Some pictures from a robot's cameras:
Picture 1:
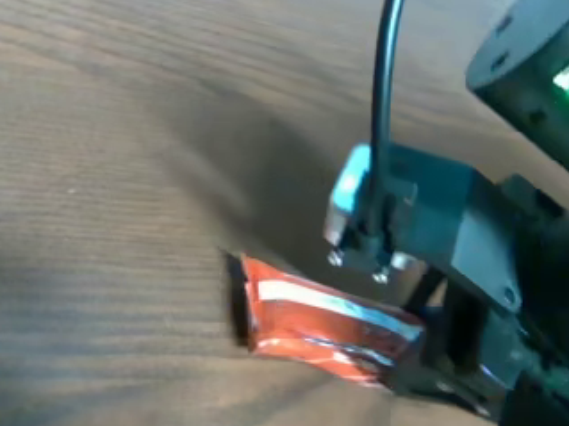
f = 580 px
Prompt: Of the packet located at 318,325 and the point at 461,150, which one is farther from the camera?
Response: point at 461,150

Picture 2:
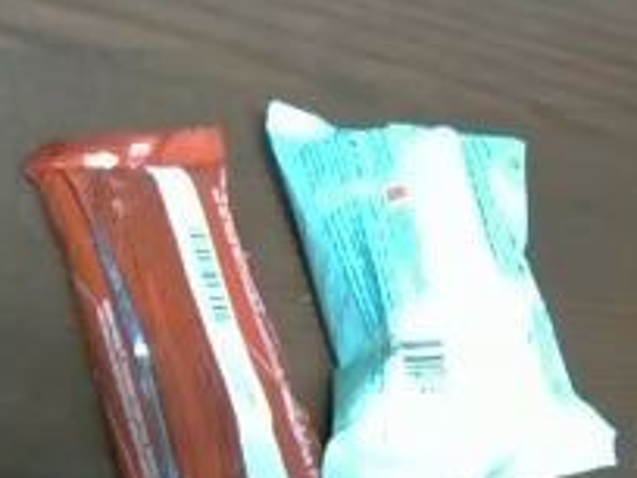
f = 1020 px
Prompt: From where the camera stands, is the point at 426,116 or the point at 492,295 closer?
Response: point at 492,295

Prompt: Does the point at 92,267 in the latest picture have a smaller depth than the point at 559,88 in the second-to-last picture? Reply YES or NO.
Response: NO

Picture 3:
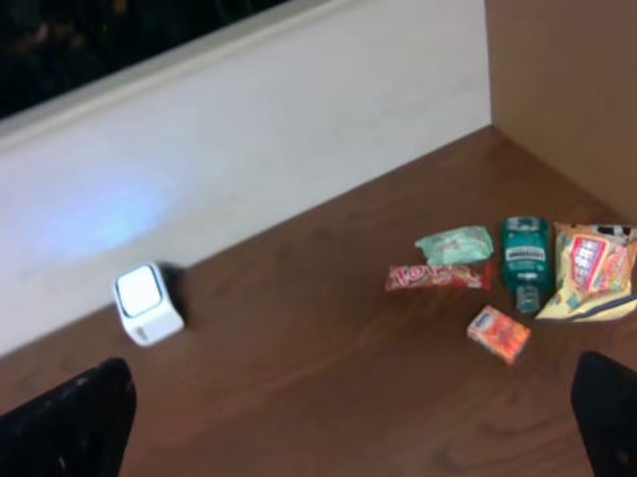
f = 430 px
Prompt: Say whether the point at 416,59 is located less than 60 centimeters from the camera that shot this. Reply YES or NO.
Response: NO

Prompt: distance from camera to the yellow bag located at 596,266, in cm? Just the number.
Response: 57.4

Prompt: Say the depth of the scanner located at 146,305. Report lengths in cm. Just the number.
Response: 76.9

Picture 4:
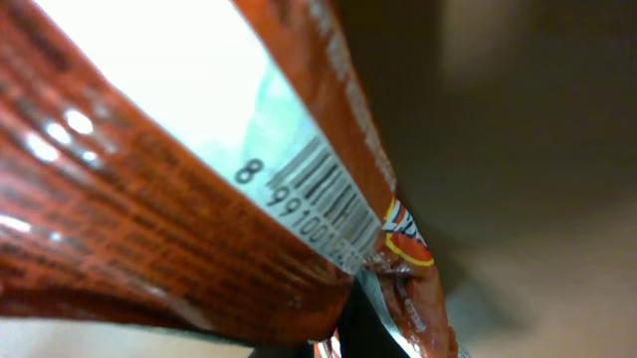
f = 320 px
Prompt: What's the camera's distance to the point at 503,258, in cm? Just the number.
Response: 9.5

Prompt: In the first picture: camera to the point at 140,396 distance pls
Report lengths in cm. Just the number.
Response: 24.2

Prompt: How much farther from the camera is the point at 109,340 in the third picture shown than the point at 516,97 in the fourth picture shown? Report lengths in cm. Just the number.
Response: 76.7

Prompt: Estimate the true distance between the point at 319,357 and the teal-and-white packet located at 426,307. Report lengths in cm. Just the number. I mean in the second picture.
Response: 4.1

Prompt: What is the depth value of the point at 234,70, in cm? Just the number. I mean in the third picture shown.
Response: 68.6

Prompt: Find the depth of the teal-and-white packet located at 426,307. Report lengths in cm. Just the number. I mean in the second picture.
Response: 25.6

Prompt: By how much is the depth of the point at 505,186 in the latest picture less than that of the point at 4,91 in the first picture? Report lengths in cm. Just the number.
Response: 20.3

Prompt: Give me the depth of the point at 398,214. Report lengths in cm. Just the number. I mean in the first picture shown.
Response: 22.1

